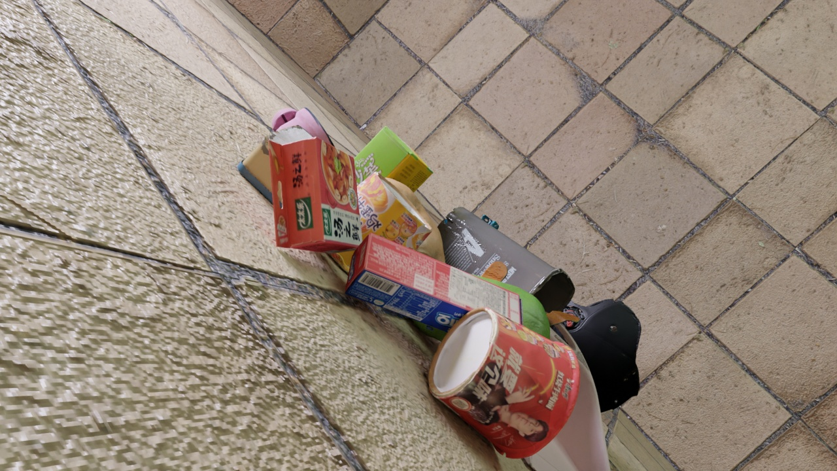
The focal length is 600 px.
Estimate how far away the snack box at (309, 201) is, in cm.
65.6
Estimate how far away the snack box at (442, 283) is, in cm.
69.0
